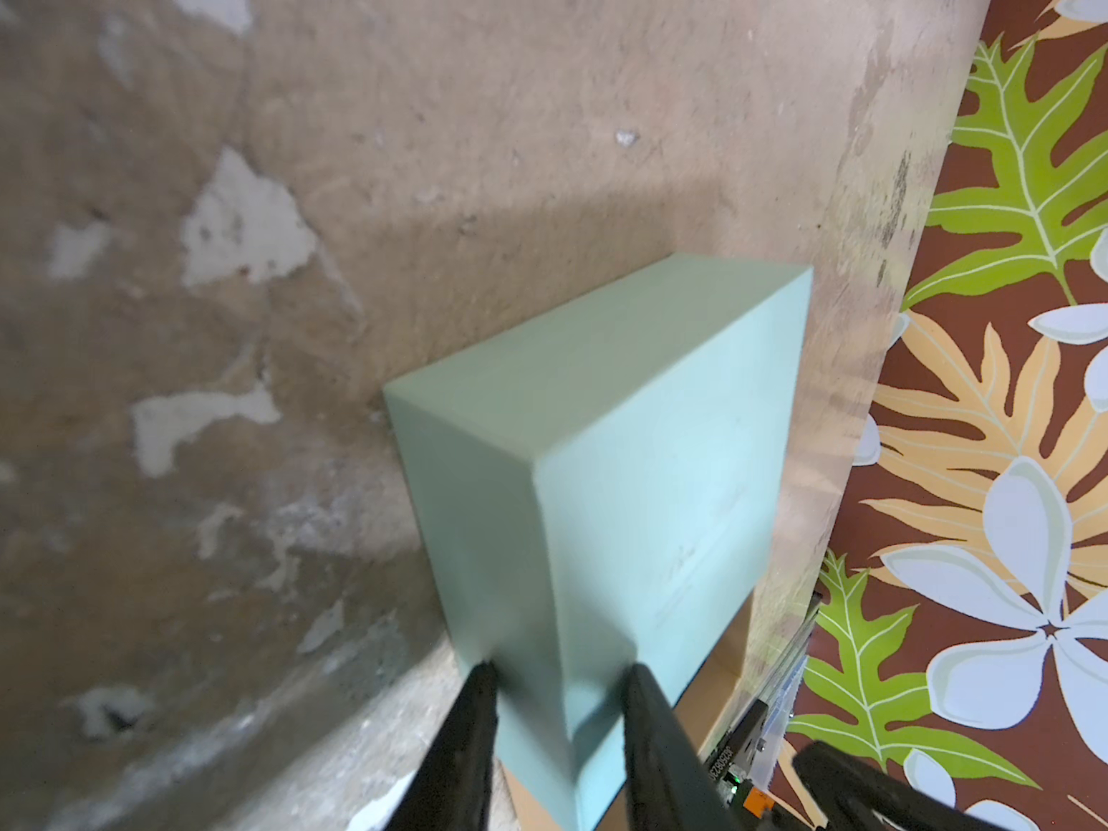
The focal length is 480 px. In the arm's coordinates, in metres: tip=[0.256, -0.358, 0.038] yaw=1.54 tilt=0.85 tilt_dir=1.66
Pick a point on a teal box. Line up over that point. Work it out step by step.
Teal box: at (591, 440)
Spot straight below the gripper: (564, 695)
Offset right in the image ≈ -0.006 m (as if seen from straight overhead; perspective puts the point's pixel right of the landing spot)
Offset up in the image ≈ 0.057 m
Image right, in the arm's axes = (cos(yaw), sin(yaw)) = (cos(1.54), sin(1.54)) = (0.031, 1.000)
Image up, in the arm's axes = (-sin(yaw), cos(yaw)) = (-1.000, 0.031)
Move = offset right * image right + offset up * image up = -0.006 * (0.031, 1.000) + 0.057 * (-1.000, 0.031) = (-0.057, -0.004) m
New position = tip + move = (0.256, -0.358) + (-0.057, -0.004) = (0.199, -0.362) m
Distance to move = sqrt((-0.057)^2 + (-0.004)^2) = 0.057 m
Lined up to begin with (within 0.02 m)? 0.057 >= 0.02, so no
